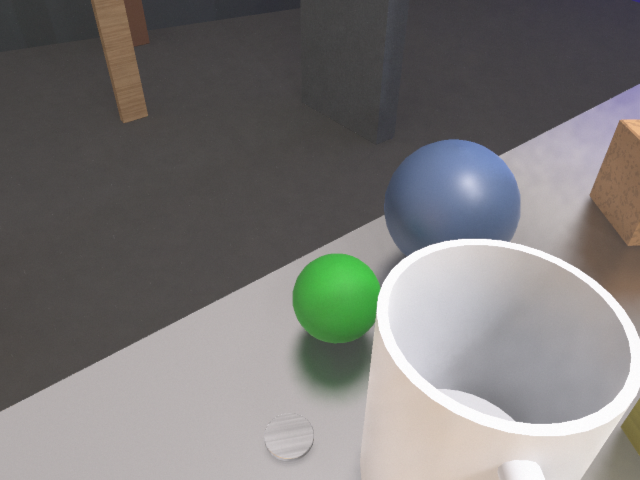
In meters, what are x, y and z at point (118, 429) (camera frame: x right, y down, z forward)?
(-0.079, 0.074, 0.209)

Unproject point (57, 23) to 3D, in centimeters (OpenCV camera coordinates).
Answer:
(-138.1, -113.9, 279.9)

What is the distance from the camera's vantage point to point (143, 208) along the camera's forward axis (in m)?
1.713

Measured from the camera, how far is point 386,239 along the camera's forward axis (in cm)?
30.1

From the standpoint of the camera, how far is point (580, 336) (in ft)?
0.541

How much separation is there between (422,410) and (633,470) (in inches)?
4.77

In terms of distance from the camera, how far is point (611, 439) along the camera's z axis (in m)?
0.208

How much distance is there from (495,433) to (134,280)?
1445 mm

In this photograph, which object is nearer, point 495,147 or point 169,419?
point 169,419

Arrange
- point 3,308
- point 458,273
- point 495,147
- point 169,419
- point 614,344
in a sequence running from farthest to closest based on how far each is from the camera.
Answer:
point 495,147, point 3,308, point 169,419, point 458,273, point 614,344

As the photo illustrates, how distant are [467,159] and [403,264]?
3.93 inches

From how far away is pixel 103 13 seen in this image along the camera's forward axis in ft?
6.222

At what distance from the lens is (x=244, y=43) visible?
9.457 ft

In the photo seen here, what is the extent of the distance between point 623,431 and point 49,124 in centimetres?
234.7

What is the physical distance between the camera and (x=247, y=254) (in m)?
1.545

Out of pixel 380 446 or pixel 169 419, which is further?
pixel 169 419

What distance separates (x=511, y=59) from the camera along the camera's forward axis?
2.740m
